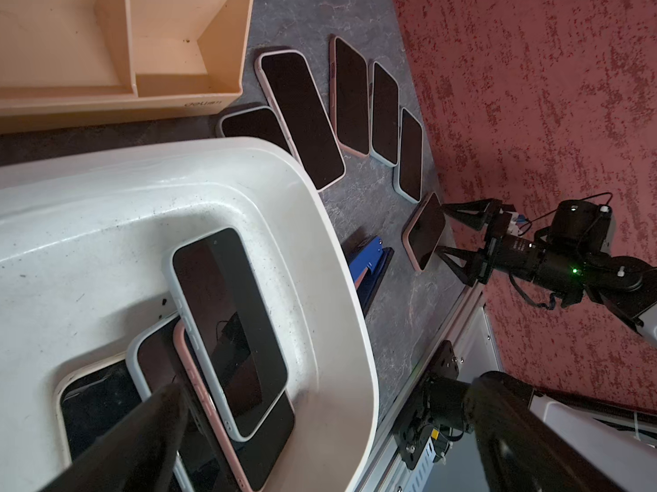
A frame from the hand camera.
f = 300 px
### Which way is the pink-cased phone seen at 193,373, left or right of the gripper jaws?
From what I can see, left.

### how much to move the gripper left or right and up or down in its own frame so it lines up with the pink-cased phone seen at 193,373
Go 9.6 cm left and 9.6 cm down.

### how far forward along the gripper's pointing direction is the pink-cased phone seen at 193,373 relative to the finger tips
Roughly 8.4 cm.

